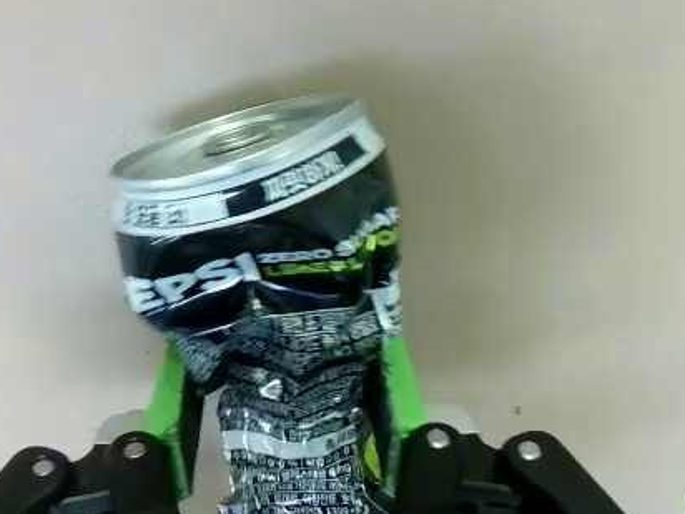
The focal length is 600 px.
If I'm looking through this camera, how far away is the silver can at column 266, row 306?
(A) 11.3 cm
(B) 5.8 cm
(A)
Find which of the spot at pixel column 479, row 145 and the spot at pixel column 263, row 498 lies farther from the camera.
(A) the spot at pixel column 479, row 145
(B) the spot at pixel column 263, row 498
(A)
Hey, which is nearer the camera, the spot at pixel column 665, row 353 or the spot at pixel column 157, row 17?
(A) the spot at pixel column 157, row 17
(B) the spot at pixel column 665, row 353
(A)
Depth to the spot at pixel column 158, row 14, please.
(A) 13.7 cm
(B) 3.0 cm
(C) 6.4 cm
(A)
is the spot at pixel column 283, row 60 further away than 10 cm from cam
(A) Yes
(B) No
(A)
